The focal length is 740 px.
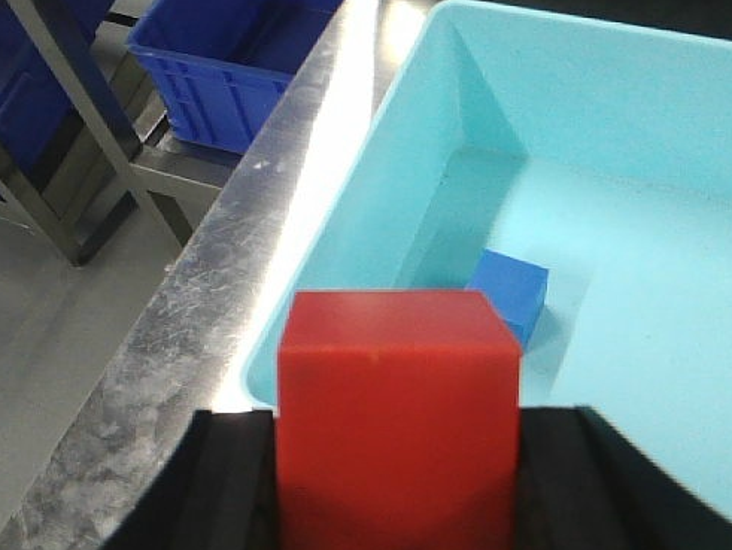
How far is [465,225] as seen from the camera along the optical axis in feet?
1.366

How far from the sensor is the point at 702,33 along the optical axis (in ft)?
1.593

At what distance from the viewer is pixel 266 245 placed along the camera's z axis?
1.367ft

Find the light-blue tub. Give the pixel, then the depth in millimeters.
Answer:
[363,179], 335 millimeters

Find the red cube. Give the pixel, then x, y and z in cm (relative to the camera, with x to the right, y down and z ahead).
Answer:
(398, 434), at (0.4, 2.2, 10.2)

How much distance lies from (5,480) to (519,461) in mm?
1204

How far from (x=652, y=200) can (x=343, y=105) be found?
0.654 ft

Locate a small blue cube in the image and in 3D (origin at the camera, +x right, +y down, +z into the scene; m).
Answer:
[510,291], at (0.069, 0.008, 0.352)

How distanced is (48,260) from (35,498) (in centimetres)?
110.3

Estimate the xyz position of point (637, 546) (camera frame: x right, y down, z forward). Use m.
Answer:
(0.030, 0.030, 0.083)

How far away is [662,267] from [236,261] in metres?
0.230

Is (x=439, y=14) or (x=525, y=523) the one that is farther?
(x=439, y=14)

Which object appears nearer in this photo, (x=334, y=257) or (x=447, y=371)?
(x=447, y=371)

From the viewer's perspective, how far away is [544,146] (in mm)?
424

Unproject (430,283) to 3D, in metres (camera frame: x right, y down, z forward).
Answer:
(0.035, 0.005, 0.399)

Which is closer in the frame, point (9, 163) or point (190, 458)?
point (190, 458)

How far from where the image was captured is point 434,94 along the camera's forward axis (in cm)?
39.3

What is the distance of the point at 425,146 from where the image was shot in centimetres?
40.1

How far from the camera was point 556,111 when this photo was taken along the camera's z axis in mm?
398

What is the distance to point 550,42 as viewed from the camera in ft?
1.191
